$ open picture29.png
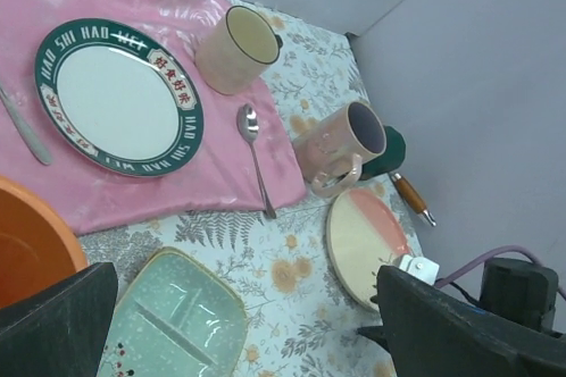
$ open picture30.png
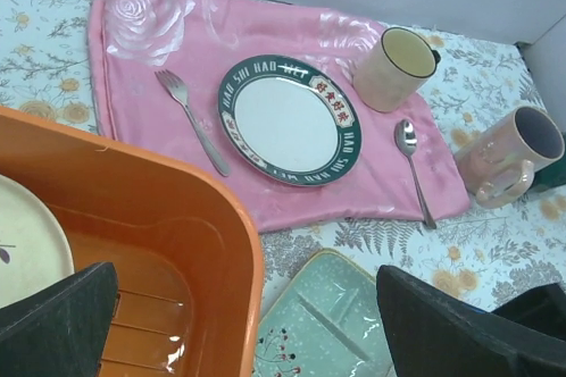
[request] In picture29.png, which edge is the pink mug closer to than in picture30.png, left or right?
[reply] left
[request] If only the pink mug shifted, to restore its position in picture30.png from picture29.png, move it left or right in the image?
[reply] right
